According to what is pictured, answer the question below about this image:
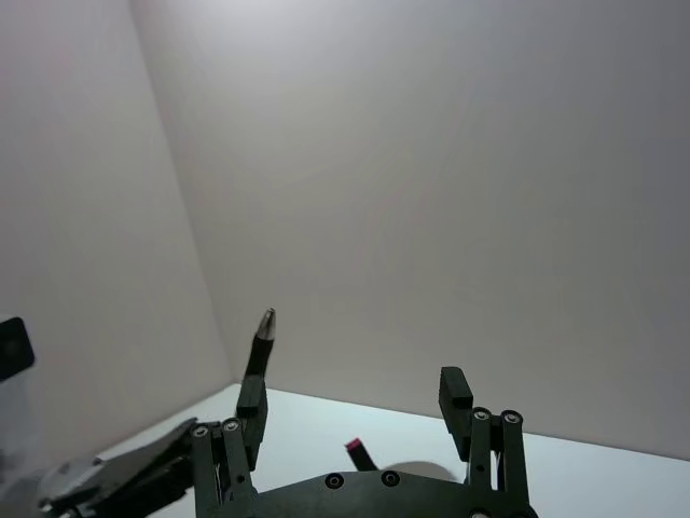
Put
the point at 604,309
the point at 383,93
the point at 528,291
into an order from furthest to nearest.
1. the point at 383,93
2. the point at 528,291
3. the point at 604,309

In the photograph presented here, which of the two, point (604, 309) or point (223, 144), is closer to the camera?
point (604, 309)

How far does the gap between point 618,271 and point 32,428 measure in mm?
554

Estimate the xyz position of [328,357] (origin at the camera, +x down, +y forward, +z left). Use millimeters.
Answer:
(179, 776, 26)

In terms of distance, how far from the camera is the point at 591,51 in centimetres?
40.5

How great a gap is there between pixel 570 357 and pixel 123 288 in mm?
769

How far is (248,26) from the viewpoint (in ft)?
2.25

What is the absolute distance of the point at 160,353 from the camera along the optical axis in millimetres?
877

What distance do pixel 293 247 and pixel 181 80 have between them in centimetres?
42.3

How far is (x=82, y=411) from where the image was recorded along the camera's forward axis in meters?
0.76

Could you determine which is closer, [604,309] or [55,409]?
[604,309]

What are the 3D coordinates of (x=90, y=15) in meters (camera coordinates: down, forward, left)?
(-0.455, 0.784, 0.471)

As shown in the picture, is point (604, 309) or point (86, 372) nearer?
point (604, 309)

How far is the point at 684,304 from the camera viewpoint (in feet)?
1.34

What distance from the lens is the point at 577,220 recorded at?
452mm

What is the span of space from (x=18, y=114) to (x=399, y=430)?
79.6 centimetres

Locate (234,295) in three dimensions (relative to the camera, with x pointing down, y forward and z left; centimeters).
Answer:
(7.8, 93.1, 23.7)

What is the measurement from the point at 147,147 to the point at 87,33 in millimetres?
219

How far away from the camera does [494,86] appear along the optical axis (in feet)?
1.55

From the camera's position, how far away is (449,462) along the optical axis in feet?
1.78

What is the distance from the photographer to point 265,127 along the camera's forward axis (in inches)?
28.62

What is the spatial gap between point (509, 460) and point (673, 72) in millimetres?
408

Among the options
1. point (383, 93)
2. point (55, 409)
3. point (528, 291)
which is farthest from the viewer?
point (55, 409)
